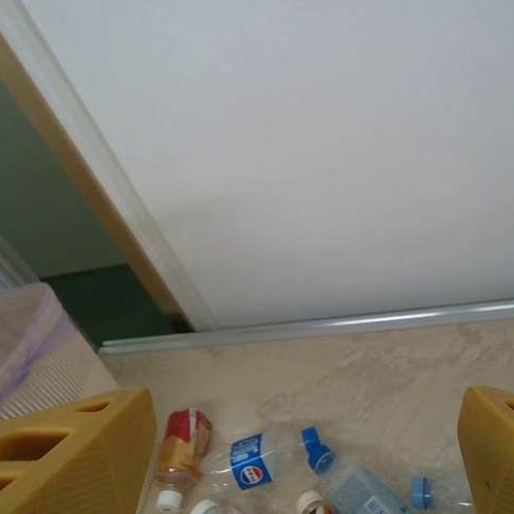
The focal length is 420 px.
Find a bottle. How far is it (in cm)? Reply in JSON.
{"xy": [257, 459], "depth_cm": 52.6}
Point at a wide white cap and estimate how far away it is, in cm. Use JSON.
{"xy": [312, 498], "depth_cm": 49.1}
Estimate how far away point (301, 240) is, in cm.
75.1
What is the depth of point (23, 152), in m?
2.567
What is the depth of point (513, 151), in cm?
58.1
